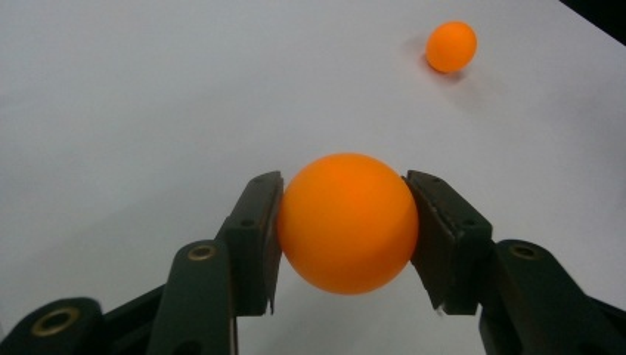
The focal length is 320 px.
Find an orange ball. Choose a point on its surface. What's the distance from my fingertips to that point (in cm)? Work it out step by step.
Where the fingertips would meet: pixel (340, 199), depth: about 11.4 cm
Orange ball: pixel (349, 210), depth: about 6.9 cm
Forward = object depth - fingertip depth = 6.9 - 11.4 = -4.5 cm
Right of the fingertips: about -0.2 cm
Down from the fingertips: about 0.0 cm
Straight-line distance = sqrt(forward^2 + right^2 + down^2) = sqrt((-4.5)^2 + (-0.2)^2 + 0.0^2) = 4.5 cm
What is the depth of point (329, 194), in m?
0.07
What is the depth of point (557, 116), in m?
0.29
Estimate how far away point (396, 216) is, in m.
0.07
